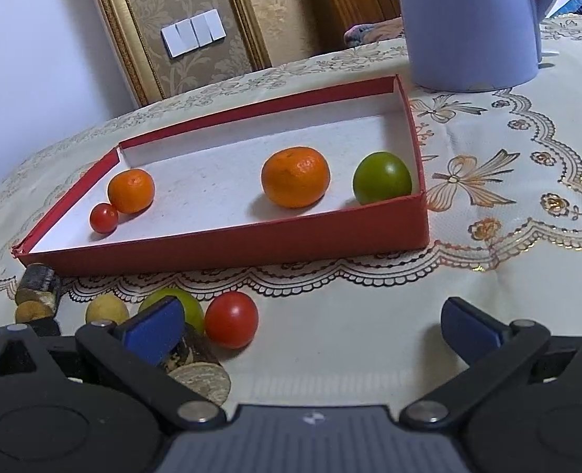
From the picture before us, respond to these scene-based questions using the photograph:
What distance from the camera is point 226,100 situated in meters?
0.54

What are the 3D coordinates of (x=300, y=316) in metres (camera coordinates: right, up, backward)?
(0.004, -0.039, -0.187)

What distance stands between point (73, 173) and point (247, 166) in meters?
0.35

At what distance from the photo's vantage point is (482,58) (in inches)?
12.44

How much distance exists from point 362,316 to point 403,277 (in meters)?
0.03

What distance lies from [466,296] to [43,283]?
0.27 m

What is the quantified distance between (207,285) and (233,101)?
1.238ft

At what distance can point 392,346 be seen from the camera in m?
0.16

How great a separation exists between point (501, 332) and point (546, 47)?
484 millimetres

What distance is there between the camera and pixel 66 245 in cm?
32.4

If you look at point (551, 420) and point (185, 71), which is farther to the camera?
point (185, 71)

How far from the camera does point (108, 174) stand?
39.6 centimetres

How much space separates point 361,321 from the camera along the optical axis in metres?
0.17

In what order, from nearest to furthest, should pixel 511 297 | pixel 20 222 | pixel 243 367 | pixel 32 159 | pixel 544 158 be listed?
pixel 511 297 → pixel 243 367 → pixel 544 158 → pixel 20 222 → pixel 32 159

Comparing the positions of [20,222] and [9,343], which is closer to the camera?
[9,343]

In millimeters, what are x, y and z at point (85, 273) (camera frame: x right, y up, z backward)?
(-155, -30, -266)

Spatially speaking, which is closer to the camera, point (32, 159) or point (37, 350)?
point (37, 350)

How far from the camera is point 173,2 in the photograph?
896mm

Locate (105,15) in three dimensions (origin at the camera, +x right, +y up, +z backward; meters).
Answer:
(-0.493, 0.559, -0.811)

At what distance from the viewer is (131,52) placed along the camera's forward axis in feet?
2.89

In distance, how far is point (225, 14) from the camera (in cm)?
98.7

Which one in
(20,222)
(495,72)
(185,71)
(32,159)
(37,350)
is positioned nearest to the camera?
(37,350)

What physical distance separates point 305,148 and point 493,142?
137 mm
